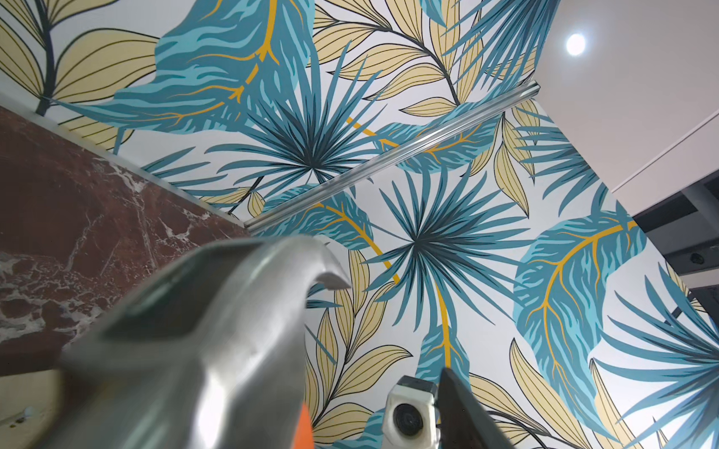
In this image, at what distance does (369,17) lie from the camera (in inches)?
19.75

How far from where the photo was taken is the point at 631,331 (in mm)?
612

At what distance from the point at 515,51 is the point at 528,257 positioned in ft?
1.61

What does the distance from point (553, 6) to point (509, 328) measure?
0.70 m

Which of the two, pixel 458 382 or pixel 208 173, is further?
pixel 208 173

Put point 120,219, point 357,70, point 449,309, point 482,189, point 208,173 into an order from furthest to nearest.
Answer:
point 482,189
point 449,309
point 208,173
point 357,70
point 120,219

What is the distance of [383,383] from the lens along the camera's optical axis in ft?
2.34

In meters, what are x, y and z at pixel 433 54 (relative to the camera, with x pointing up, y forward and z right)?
(0.353, 0.626, 0.164)

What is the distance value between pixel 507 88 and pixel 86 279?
1.02 metres

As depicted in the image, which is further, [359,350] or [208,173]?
[359,350]

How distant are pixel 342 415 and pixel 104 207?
651 millimetres

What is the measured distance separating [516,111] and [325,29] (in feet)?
2.01

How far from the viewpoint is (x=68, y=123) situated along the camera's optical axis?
1.482 ft

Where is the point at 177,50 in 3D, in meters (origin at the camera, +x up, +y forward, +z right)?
(0.248, 0.427, -0.278)

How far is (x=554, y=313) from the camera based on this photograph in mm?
657

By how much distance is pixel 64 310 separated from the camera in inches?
13.70

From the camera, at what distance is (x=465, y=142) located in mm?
837

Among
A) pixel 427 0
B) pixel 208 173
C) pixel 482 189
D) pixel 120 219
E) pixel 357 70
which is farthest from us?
pixel 482 189

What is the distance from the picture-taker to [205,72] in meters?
0.47

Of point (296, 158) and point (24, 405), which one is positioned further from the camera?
point (296, 158)

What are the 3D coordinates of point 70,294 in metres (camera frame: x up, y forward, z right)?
(-0.083, 0.361, -0.368)

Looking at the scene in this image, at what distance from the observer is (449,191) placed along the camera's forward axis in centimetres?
80.5

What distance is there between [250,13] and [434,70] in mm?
420
